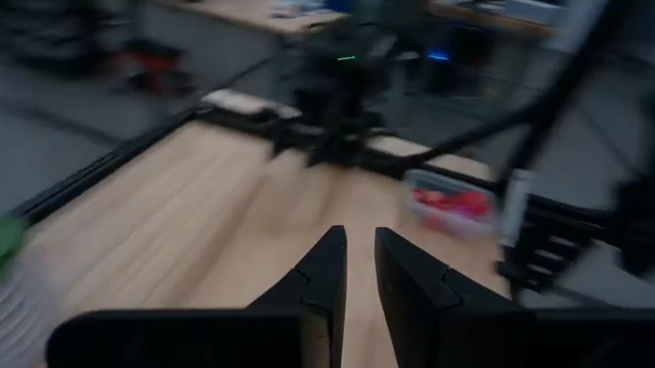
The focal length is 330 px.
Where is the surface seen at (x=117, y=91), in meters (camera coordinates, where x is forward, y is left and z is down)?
(2.612, 1.690, -0.760)

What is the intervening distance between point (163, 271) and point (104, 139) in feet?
6.833

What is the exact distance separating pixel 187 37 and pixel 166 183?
3491mm

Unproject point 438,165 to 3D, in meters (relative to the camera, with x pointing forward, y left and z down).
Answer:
(0.808, -0.266, -0.053)

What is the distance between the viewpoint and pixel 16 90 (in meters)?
2.379

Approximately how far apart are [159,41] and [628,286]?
345.0 cm

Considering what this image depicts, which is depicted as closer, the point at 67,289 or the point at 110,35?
the point at 67,289

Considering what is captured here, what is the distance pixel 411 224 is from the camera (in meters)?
0.641

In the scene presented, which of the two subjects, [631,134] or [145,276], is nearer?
[145,276]

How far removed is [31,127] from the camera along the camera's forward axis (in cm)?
208.5

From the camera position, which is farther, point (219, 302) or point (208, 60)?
point (208, 60)

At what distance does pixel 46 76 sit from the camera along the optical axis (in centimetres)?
261.8

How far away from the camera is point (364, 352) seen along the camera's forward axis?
43.2 cm

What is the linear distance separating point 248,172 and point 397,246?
630 millimetres

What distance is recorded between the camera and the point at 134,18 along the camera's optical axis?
8.618 ft

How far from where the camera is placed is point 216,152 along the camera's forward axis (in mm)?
720

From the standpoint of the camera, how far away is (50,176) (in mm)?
1781

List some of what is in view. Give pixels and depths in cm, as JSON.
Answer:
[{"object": "tupperware", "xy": [449, 204], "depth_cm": 66.4}]
